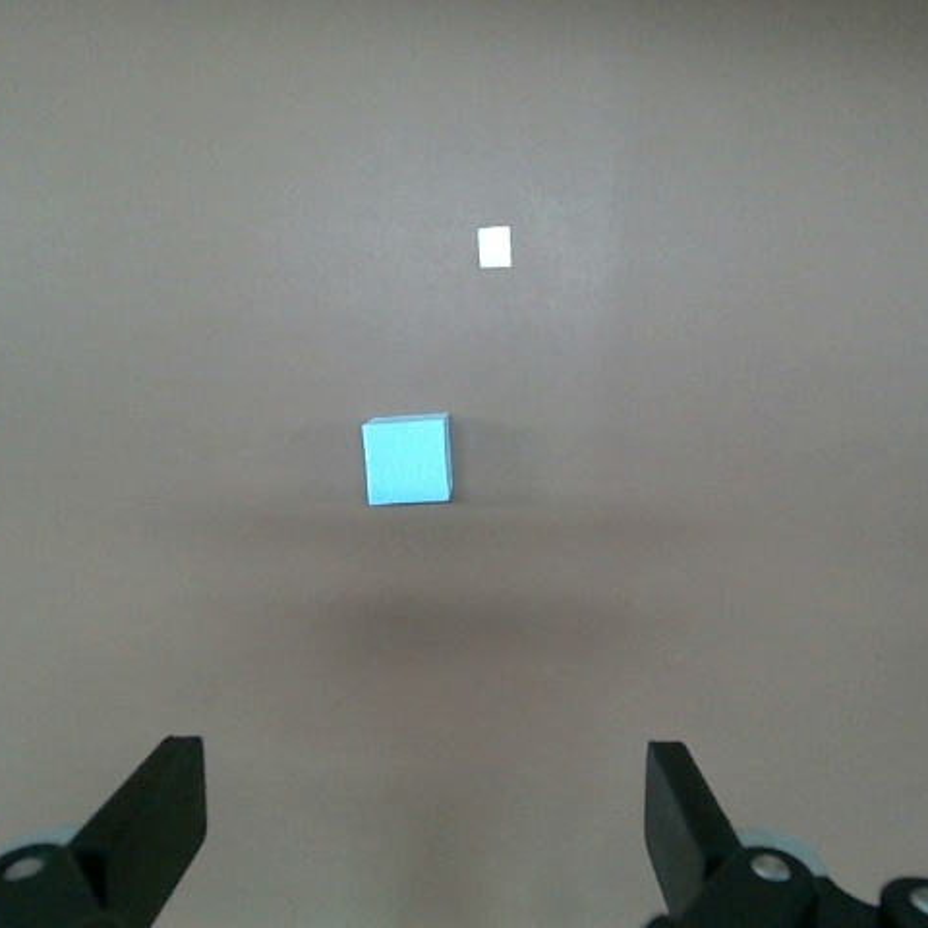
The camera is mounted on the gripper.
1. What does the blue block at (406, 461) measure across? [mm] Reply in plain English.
Around 65 millimeters across.
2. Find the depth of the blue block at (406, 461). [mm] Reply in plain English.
About 545 millimeters from the camera.
